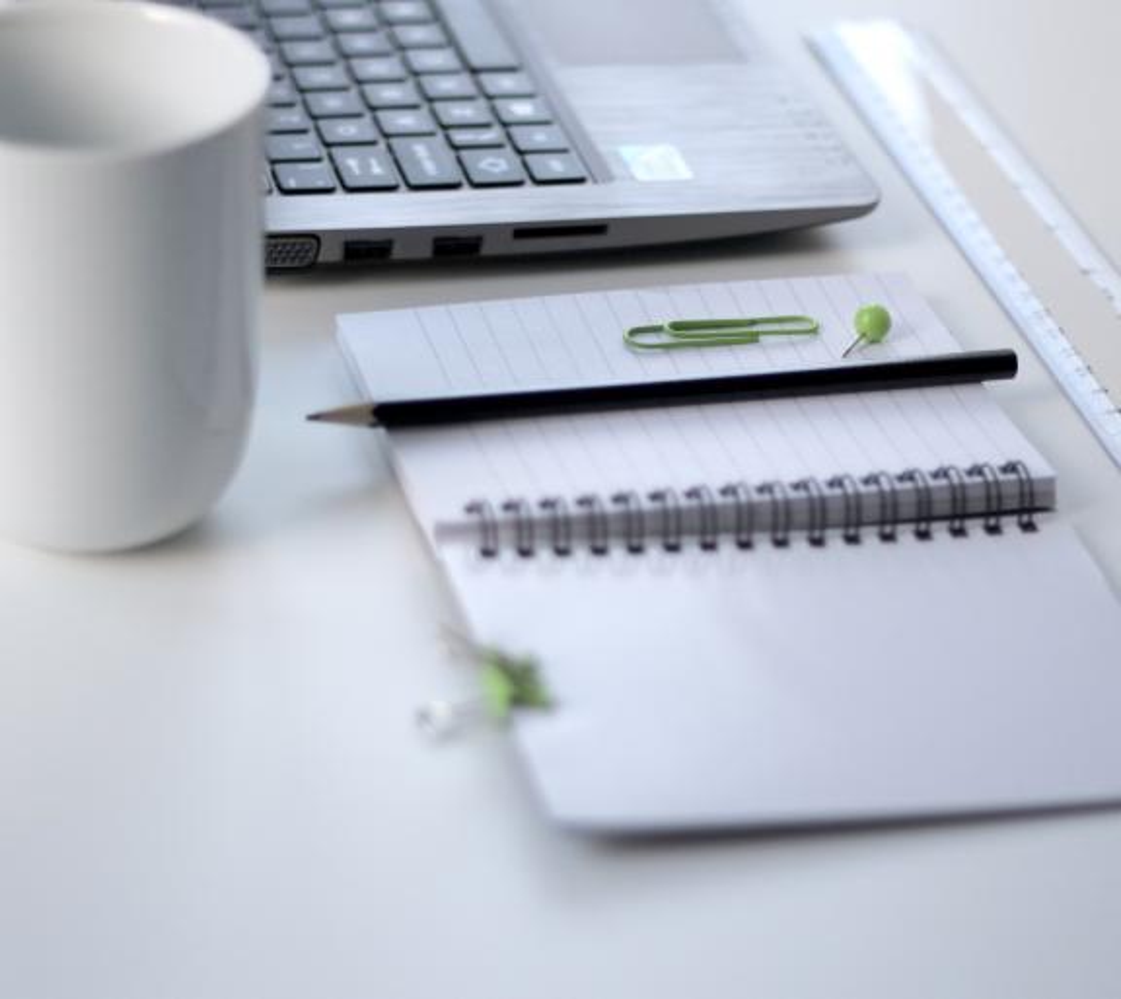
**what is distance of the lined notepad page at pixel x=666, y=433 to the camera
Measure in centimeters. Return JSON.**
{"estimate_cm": 73.9}

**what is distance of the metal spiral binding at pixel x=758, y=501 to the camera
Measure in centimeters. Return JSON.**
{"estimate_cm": 71.5}

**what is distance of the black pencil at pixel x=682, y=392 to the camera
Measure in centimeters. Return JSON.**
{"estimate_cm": 74.4}

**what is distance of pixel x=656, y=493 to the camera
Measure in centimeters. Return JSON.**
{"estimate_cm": 71.4}

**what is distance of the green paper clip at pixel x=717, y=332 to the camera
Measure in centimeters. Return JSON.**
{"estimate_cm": 77.8}

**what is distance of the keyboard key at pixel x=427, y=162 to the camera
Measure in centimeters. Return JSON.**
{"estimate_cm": 81.2}

